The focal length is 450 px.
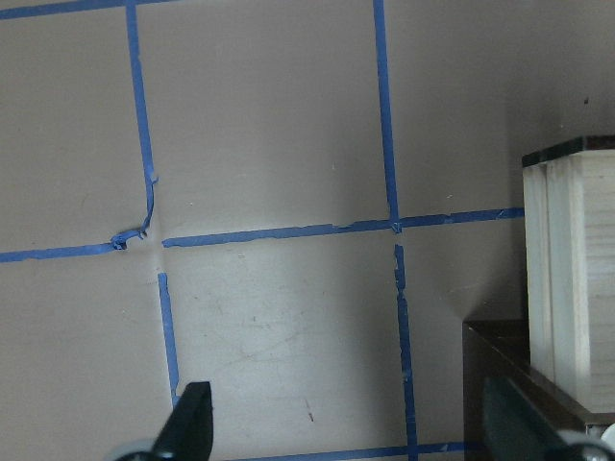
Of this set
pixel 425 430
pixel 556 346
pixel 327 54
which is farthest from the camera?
pixel 425 430

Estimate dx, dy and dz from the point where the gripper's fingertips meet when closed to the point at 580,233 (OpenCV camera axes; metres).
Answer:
(0.165, -0.056, 0.131)

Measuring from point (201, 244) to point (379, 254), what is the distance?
0.180 m

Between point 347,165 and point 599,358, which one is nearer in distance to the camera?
point 599,358

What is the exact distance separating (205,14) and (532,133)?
339 millimetres

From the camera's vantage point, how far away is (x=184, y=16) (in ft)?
1.417

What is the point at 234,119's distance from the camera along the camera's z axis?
440 millimetres

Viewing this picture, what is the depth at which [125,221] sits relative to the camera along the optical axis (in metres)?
0.450

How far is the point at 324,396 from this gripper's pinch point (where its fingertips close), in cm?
32.2

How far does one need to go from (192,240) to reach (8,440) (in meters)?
0.295

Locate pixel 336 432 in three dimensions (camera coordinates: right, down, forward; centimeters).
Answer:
(2.8, 20.9, 46.4)

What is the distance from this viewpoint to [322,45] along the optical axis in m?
0.432

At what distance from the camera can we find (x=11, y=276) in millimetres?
456

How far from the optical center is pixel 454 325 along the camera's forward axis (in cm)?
45.3

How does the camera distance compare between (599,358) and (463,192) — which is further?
(463,192)

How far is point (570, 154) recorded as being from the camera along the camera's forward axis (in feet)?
0.934

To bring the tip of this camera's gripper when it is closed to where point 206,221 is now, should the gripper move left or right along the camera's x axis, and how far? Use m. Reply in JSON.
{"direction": "left", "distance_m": 0.117}

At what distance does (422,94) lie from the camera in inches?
17.13

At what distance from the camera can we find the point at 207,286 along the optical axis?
0.454m

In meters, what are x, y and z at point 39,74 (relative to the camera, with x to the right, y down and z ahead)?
(-0.267, -0.156, 0.438)

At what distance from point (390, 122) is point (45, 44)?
34.7cm

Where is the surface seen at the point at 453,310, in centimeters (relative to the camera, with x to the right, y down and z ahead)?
(14.5, 8.0, 45.2)

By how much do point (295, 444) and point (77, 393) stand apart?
0.769ft

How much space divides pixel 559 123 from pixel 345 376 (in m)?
0.330

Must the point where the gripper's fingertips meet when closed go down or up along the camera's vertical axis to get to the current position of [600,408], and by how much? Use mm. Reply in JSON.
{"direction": "down", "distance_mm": 73}

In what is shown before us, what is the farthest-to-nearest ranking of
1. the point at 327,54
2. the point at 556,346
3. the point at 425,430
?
the point at 425,430
the point at 327,54
the point at 556,346

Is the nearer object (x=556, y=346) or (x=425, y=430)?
(x=556, y=346)
